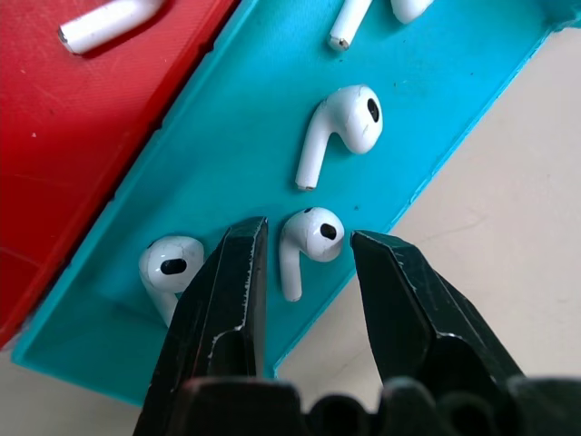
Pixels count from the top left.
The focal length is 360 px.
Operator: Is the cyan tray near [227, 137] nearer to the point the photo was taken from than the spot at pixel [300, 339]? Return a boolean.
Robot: True
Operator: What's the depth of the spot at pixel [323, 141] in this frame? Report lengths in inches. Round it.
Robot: 4 inches
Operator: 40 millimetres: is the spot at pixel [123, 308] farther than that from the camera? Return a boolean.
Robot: True
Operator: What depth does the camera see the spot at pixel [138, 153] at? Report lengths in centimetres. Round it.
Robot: 7 centimetres
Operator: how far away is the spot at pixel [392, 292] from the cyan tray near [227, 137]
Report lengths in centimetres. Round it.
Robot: 6 centimetres
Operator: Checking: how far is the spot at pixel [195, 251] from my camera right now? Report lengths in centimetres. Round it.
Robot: 10 centimetres
